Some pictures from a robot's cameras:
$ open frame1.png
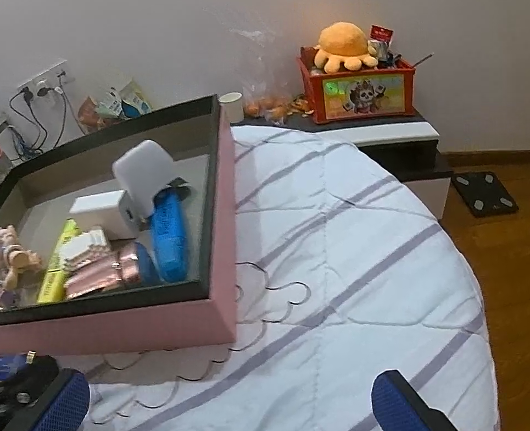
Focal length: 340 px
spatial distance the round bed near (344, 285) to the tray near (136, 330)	12.9 cm
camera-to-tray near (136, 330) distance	17.7 cm
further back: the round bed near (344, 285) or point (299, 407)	the round bed near (344, 285)
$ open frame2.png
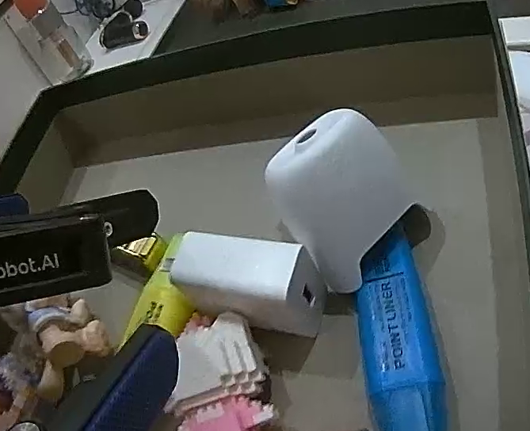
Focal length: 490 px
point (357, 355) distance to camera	17.9 cm
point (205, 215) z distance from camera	25.3 cm
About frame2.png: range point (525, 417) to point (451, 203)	9.7 cm
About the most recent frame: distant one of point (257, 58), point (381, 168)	point (257, 58)
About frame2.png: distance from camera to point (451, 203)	20.0 cm
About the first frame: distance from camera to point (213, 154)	24.4 cm
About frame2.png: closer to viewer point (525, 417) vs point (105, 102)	point (525, 417)
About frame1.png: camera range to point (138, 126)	33.9 cm
